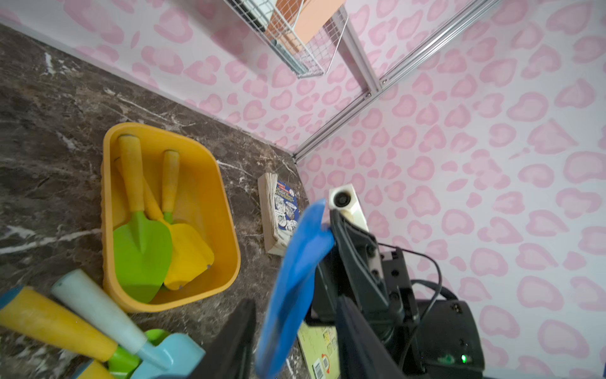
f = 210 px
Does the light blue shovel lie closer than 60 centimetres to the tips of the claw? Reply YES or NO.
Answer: YES
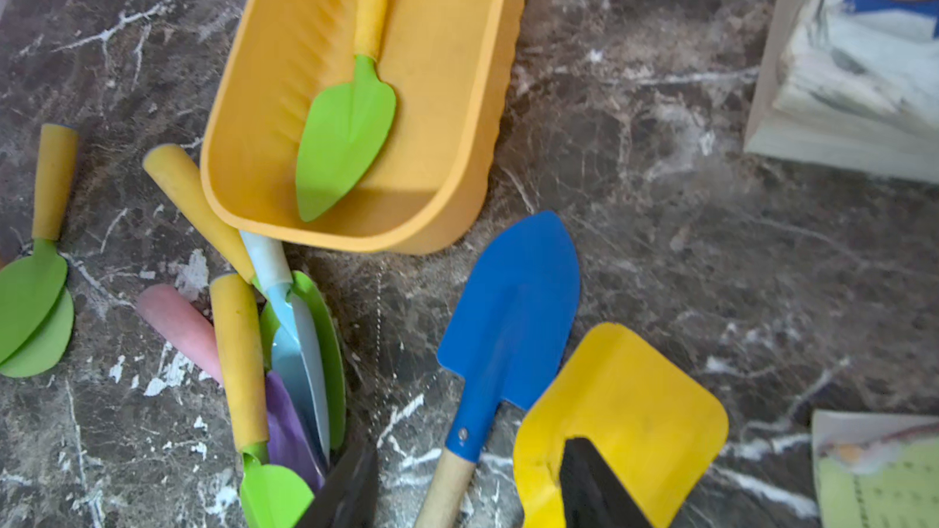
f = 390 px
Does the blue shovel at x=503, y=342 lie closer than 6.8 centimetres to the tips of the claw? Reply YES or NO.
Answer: NO
